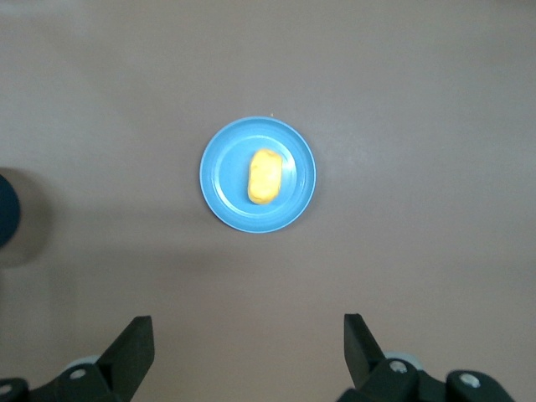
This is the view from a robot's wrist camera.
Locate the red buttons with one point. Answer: I'd need a view that shows the red buttons, and this one doesn't.
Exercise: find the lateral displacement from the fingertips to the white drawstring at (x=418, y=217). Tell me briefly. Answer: I don't see the white drawstring anywhere in the frame.
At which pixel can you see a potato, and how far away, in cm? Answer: (x=264, y=176), 52.1 cm
